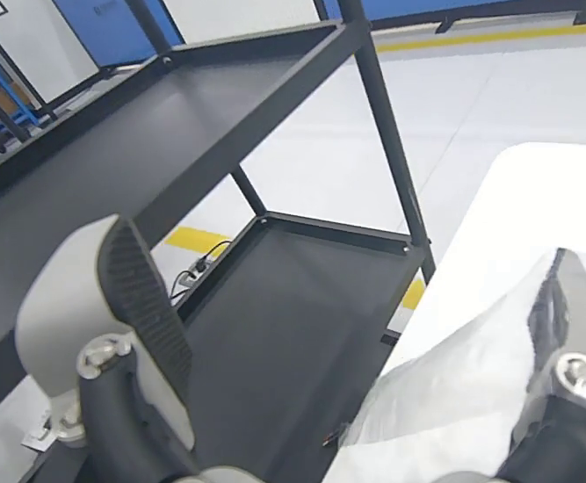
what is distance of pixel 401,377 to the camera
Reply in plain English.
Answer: Pixel 401,377 sits 0.25m from the camera.
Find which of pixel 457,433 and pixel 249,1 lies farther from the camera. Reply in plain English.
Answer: Between pixel 457,433 and pixel 249,1, the one lying at greater depth is pixel 249,1.
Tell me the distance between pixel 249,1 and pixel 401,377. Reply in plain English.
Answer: Straight-line distance, pixel 249,1 to pixel 401,377: 3.01m.
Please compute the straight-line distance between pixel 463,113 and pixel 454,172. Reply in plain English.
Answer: Pixel 463,113 and pixel 454,172 are 0.38m apart.
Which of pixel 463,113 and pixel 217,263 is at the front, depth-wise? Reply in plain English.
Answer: Looking at pixel 463,113 and pixel 217,263, what sits nearer the lens is pixel 217,263.
